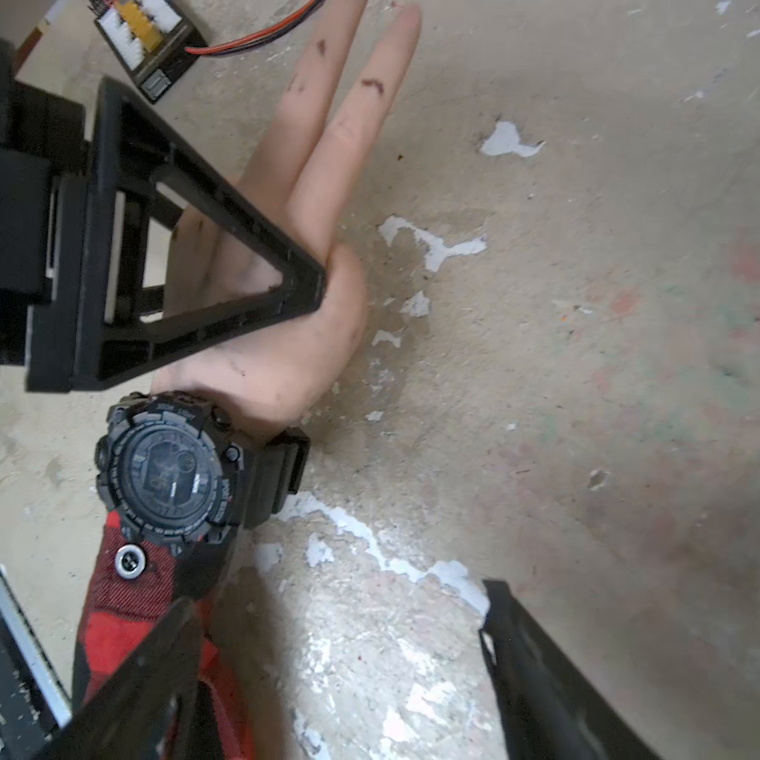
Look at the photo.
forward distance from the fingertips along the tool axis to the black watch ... 5.6 cm
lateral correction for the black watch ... left 5.4 cm
